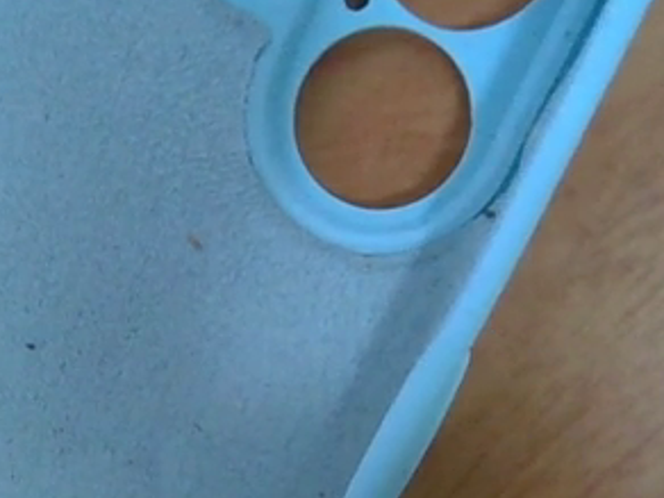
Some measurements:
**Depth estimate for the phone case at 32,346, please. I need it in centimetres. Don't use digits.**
Nine centimetres

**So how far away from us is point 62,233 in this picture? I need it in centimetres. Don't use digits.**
Nine centimetres

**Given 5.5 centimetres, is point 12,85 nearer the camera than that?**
Nope

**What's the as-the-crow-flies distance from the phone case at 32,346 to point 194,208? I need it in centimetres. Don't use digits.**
Two centimetres

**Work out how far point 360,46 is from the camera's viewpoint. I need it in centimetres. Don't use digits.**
Nine centimetres

